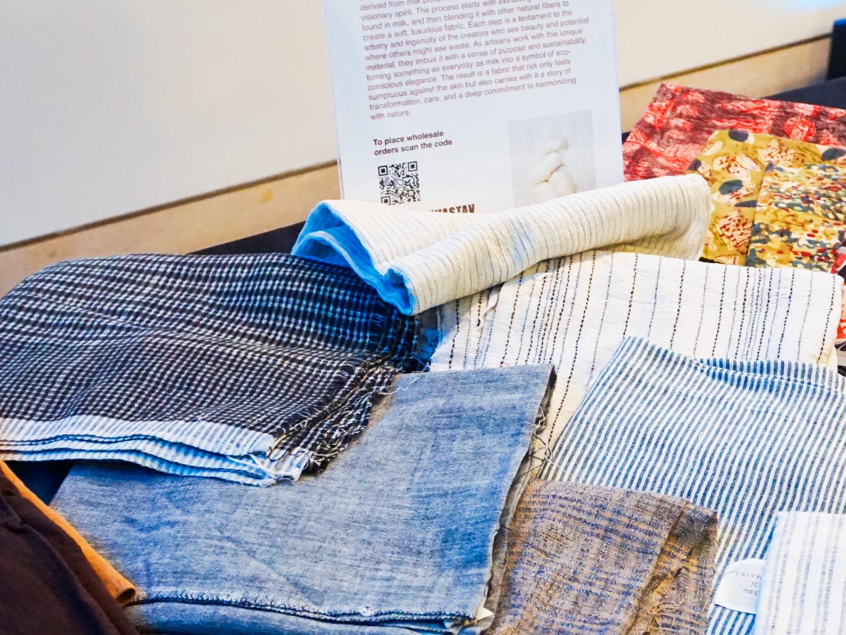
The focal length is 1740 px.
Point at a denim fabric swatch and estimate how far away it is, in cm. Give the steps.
Pixel: (331, 527)
Edge pixels: (129, 575), (520, 475)
Apparent span = sqrt((520 - 129)**2 + (575 - 475)**2) = 404 px
Physical span ~ 23.6 cm
Distance = focal length * physical span / apparent span = 1740 * 23.6 / 404 = 101.6 cm
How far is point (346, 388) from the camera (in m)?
1.135
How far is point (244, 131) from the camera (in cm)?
165.2
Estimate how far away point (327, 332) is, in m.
1.205
